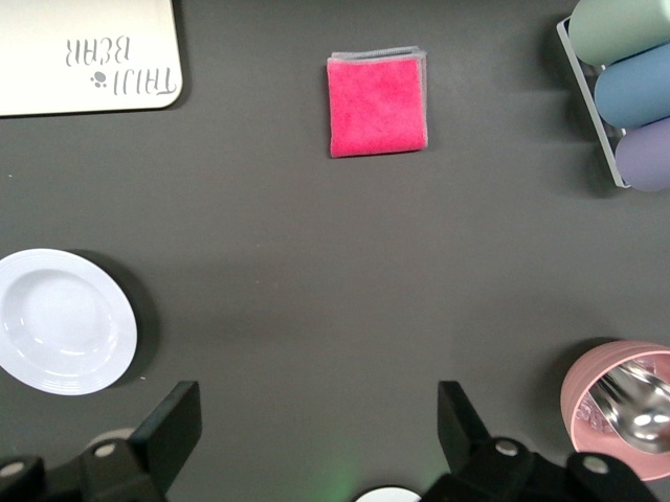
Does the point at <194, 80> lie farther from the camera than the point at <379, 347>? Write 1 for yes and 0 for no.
0
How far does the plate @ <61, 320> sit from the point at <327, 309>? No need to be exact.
382mm
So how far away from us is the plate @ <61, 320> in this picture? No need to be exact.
Depth: 576mm.
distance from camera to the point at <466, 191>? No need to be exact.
It's about 531mm away.
